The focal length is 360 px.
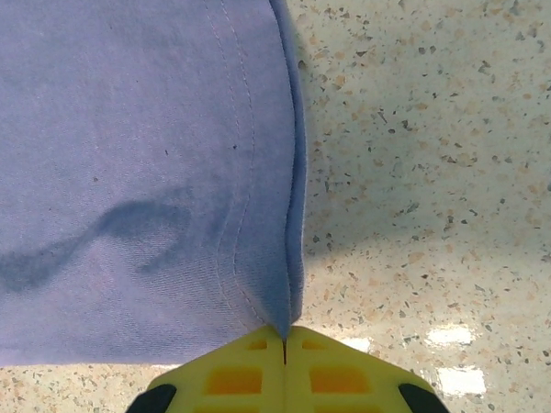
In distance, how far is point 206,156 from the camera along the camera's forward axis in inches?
5.17

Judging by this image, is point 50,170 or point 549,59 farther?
point 50,170

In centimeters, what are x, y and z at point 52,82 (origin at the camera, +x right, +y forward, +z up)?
(-8.8, 14.3, 4.9)

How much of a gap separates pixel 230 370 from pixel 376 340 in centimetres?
7.4

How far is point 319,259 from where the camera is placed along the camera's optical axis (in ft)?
0.422

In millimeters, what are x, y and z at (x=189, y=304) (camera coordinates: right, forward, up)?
(-33, 137, -37)

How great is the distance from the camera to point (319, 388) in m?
0.071

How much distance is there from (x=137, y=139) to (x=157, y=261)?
0.047 metres

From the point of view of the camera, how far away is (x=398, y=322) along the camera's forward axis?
0.409 feet

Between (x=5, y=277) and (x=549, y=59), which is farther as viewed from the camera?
(x=5, y=277)

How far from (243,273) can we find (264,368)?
2.27 inches

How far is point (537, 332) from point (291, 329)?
8.7 centimetres

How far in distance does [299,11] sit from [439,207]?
80 mm

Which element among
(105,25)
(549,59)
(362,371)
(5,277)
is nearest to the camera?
(362,371)

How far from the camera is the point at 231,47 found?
0.125 meters

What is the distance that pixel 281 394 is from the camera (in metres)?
0.060

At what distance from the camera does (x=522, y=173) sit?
0.110m

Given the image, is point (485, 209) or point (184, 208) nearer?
point (485, 209)

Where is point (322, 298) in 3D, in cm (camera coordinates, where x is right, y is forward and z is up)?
(1.7, 13.0, -3.4)

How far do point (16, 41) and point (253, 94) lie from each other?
10.1 centimetres

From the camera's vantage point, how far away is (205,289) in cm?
13.4

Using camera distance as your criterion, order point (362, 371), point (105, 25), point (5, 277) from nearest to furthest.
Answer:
point (362, 371), point (105, 25), point (5, 277)

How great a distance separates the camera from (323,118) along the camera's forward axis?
0.122 metres
